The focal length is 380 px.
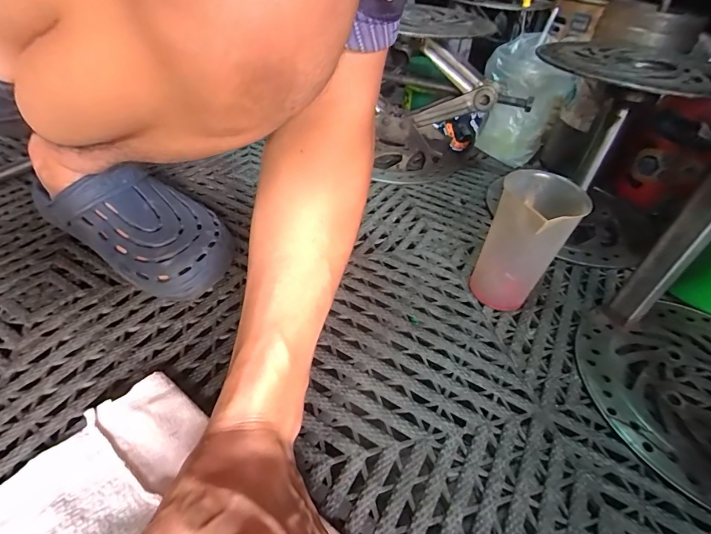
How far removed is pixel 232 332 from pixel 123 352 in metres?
0.088

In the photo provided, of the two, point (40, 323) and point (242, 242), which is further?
point (242, 242)

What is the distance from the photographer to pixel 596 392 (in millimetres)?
326

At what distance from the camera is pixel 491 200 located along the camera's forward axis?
0.537 metres

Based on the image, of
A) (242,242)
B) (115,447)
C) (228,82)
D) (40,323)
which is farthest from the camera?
(242,242)

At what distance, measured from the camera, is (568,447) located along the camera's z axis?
29.2 cm

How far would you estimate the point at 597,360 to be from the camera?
35.0 cm

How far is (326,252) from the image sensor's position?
25.0 centimetres

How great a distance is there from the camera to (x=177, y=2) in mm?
118

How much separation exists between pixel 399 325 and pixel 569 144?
0.457 metres

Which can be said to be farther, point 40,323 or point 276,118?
point 40,323

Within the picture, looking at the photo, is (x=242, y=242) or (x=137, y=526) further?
(x=242, y=242)

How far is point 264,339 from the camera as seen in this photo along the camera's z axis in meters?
0.230

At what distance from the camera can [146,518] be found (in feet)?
0.767

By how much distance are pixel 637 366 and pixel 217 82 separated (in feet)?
1.302

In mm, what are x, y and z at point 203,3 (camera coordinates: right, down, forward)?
(-46, -80, 117)

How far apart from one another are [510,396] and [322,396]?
0.157m

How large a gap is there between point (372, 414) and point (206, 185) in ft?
1.269

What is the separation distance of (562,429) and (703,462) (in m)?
0.100

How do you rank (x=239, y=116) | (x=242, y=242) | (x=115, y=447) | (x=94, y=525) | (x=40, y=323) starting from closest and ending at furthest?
(x=239, y=116) → (x=94, y=525) → (x=115, y=447) → (x=40, y=323) → (x=242, y=242)

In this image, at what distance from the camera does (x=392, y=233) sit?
473mm

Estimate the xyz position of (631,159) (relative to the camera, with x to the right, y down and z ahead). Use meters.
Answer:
(0.418, -0.163, 0.583)

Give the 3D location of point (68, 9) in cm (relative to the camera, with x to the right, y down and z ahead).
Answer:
(-10.2, -9.2, 13.7)
